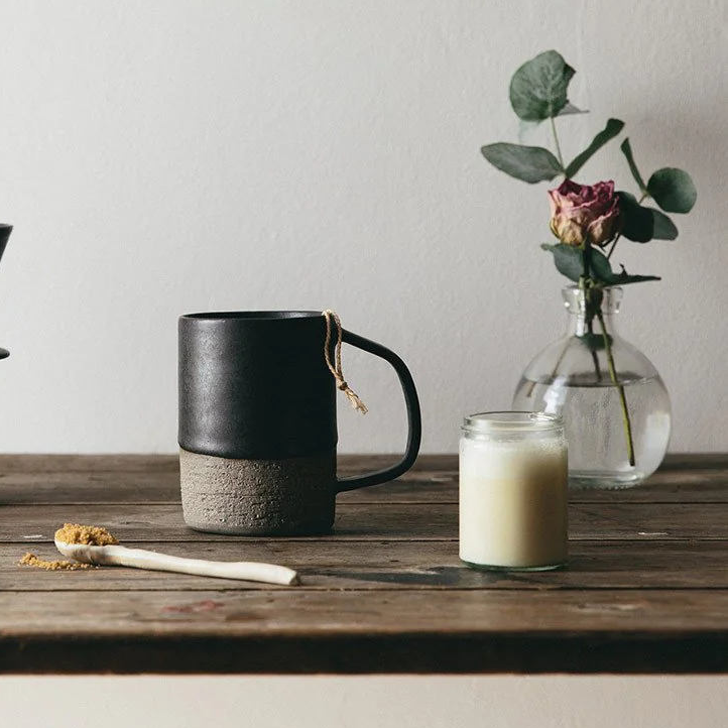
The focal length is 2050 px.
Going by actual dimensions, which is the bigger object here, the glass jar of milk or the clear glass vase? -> the clear glass vase
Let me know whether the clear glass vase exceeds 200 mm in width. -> no
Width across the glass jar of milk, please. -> 53 mm
